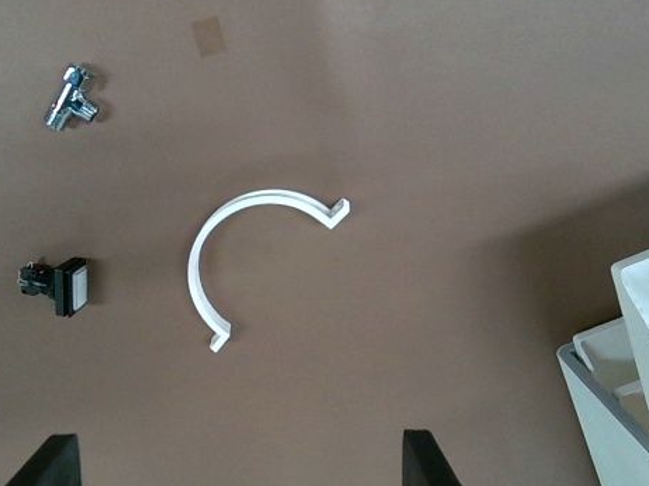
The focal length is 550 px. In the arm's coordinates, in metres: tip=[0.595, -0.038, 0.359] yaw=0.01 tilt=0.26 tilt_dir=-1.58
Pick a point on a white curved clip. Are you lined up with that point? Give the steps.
White curved clip: pixel (282, 197)
Where the gripper would land: (268, 170)
Error right in the image ≈ 0.013 m
Error up in the image ≈ -0.021 m
Image right, in the arm's axes = (cos(yaw), sin(yaw)) = (cos(0.01), sin(0.01)) = (1.000, 0.010)
Image up, in the arm's axes = (-sin(yaw), cos(yaw)) = (-0.010, 1.000)
Move = error right · image right + error up · image up = 0.013 · (1.000, 0.010) + (-0.021) · (-0.010, 1.000) = (0.013, -0.021) m
Goal = tip + move = (0.595, -0.038) + (0.013, -0.021) = (0.608, -0.059) m
Length of the move = √(0.013² + (-0.021)²) = 0.025 m
Lined up (within 0.02 m)? 0.025 ≥ 0.02, so no
